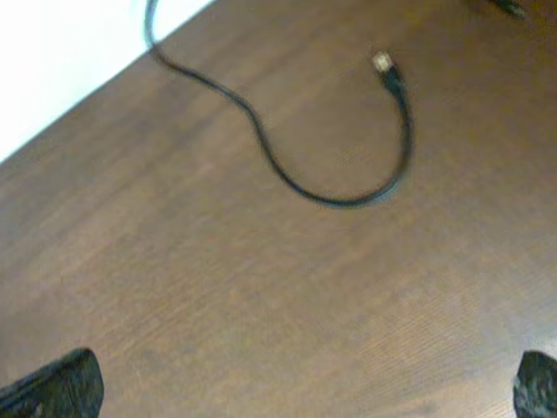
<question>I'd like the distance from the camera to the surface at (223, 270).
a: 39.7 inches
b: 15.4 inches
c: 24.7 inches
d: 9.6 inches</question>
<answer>b: 15.4 inches</answer>
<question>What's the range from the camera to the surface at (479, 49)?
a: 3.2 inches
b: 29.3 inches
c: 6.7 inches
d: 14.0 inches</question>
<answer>d: 14.0 inches</answer>
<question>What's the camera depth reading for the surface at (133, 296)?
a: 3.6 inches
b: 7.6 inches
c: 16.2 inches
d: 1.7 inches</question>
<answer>c: 16.2 inches</answer>
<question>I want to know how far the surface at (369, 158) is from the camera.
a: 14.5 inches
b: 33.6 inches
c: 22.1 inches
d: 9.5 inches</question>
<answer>a: 14.5 inches</answer>
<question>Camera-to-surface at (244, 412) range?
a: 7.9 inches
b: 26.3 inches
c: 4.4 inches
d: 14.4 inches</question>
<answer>d: 14.4 inches</answer>
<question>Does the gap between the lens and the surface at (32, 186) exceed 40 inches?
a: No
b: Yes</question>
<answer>a: No</answer>
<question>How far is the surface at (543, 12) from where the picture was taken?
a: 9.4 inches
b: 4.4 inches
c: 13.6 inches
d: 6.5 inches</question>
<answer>c: 13.6 inches</answer>
